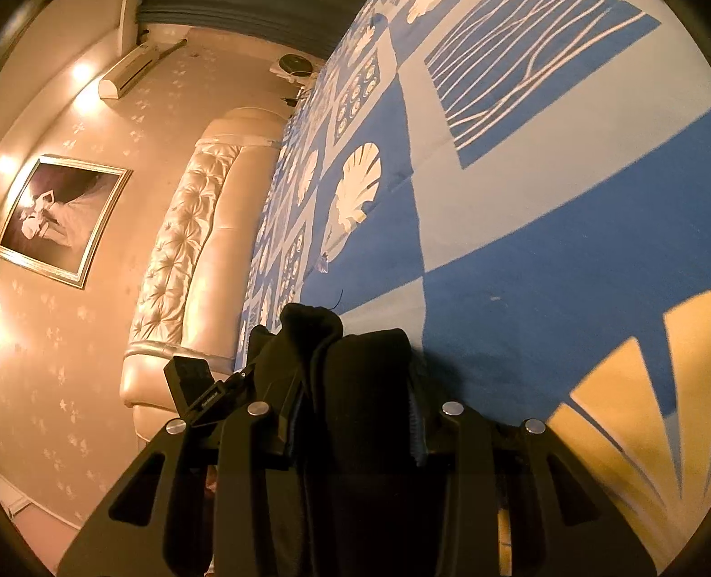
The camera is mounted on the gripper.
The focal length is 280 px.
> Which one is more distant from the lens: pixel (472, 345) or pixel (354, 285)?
Pixel (354, 285)
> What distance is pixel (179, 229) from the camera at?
115.7 centimetres
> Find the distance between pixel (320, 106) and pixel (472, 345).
78.7 centimetres
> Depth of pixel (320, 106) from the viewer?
66.0 centimetres
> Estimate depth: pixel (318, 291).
29.3 centimetres
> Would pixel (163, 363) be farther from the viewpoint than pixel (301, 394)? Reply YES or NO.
YES
